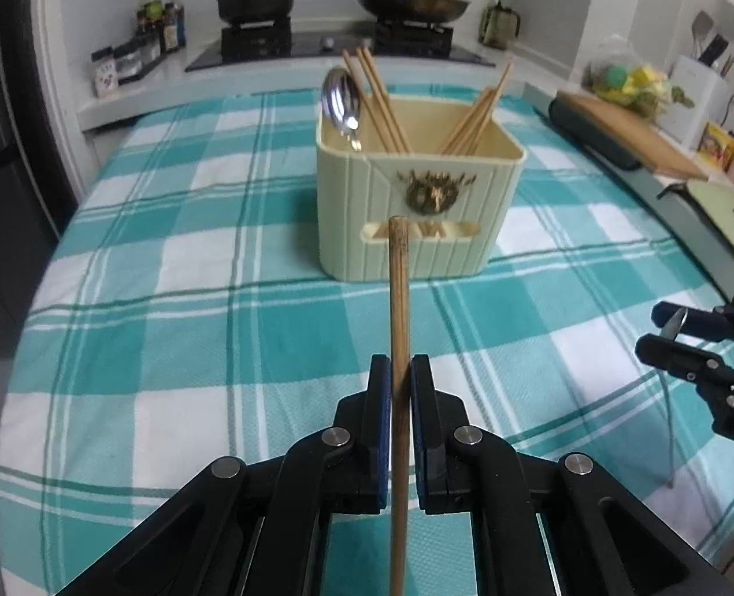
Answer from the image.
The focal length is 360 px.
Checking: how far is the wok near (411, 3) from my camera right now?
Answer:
62.8 cm
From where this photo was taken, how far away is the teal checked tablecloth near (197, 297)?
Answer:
28.6 cm
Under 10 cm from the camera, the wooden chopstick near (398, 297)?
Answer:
no
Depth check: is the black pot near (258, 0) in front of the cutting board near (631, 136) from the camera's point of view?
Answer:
no
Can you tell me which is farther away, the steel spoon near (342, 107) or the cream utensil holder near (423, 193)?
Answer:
the steel spoon
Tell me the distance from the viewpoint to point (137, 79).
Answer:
58.0 cm
